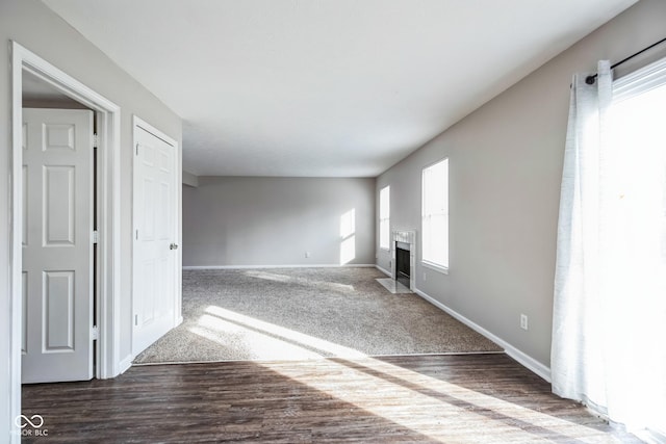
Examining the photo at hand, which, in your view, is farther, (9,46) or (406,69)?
(406,69)

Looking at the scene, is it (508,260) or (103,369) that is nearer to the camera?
(103,369)

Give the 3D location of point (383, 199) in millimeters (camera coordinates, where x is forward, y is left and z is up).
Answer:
(7770, -1242, 563)

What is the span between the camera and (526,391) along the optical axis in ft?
7.09

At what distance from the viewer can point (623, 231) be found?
1739 millimetres

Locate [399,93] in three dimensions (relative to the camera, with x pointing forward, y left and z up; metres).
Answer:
(2.92, -0.61, 1.19)

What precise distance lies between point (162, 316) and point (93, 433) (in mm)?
1530

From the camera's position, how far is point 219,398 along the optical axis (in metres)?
2.10

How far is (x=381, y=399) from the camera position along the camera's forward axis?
2078 mm

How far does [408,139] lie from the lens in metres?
4.59

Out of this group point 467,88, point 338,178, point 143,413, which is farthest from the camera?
point 338,178

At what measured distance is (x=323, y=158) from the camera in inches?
234

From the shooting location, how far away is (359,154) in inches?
220

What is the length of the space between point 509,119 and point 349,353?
252 cm

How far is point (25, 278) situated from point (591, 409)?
3813 mm

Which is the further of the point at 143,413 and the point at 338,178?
the point at 338,178

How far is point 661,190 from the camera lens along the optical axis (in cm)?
162

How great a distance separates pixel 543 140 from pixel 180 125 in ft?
11.8

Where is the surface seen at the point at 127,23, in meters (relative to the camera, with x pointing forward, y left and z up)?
(1.91, 1.24, 1.20)

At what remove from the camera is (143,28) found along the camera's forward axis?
6.41ft

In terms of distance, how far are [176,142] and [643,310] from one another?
407 cm

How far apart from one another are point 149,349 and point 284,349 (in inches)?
47.6

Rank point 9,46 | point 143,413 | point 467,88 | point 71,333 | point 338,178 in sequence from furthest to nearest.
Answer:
point 338,178, point 467,88, point 71,333, point 143,413, point 9,46
